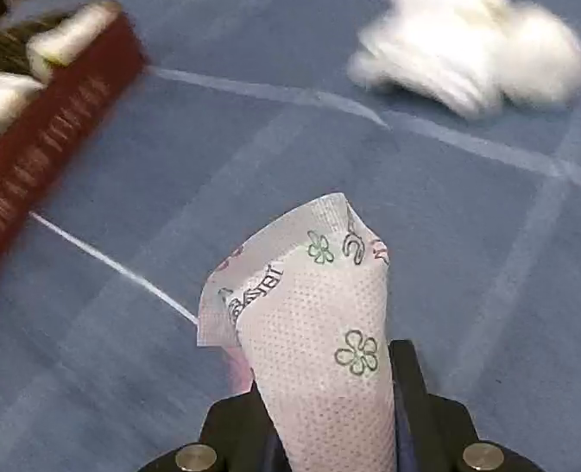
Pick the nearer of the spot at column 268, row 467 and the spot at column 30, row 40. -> The spot at column 268, row 467.
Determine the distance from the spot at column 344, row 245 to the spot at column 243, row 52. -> 9.4 inches.
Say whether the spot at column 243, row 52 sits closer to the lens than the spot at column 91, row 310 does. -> No.
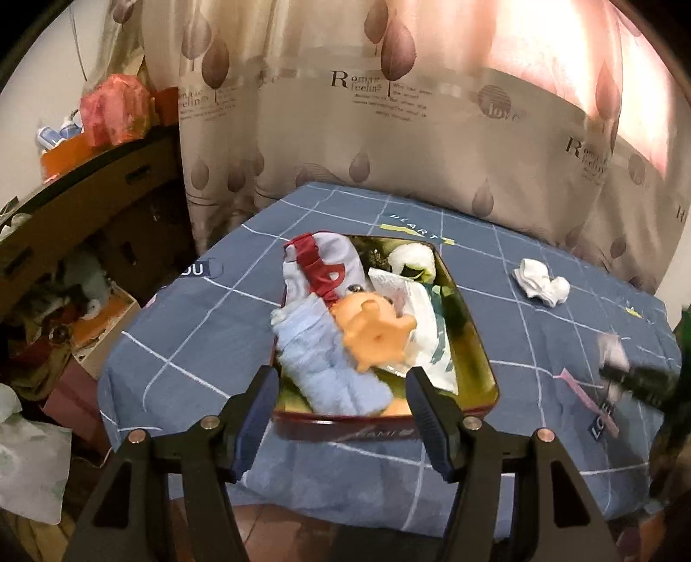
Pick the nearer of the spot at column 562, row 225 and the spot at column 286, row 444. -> The spot at column 286, row 444.
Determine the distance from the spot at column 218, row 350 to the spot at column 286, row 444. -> 4.7 inches.
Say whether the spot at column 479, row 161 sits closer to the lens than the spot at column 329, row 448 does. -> No.
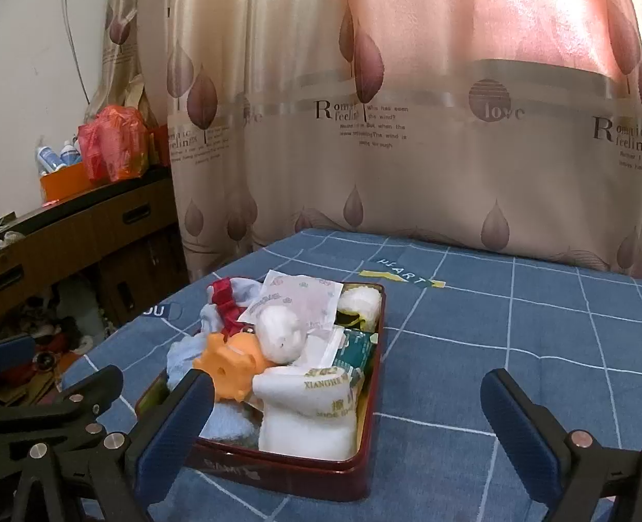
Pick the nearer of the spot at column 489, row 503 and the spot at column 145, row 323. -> The spot at column 489, row 503.
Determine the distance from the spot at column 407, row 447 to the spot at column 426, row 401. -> 2.1 inches.
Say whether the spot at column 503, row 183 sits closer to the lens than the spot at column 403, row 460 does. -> No.
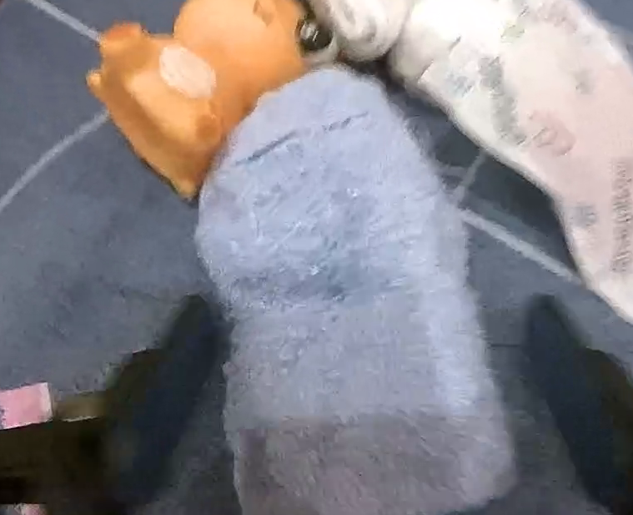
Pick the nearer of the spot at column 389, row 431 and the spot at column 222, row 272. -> The spot at column 389, row 431.
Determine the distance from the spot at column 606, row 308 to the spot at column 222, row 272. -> 4.2 inches.
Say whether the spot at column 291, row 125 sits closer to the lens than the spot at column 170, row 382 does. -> No.
